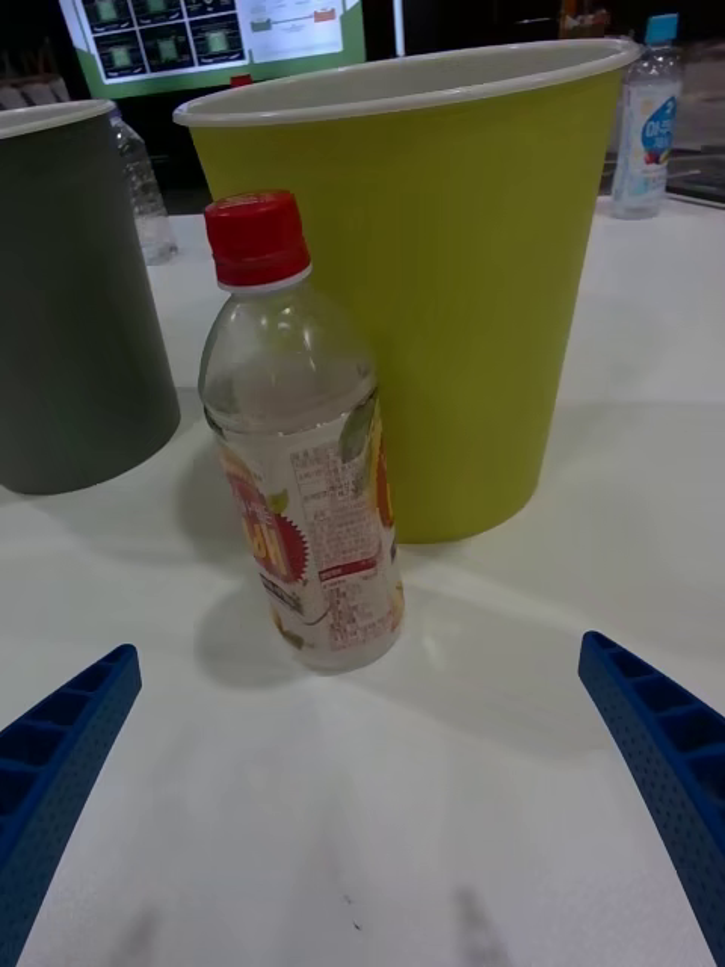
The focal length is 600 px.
(1) Checking: how far is the green bin at (437, 274) from my camera right now in centimetres?
Solution: 23.8 cm
(2) Tell me the width of the bottle in the real world. [centimetres]
Solution: 6.4 cm
(3) Work out how far the bottle is from the camera's viewpoint. [centimetres]
Solution: 21.2 cm
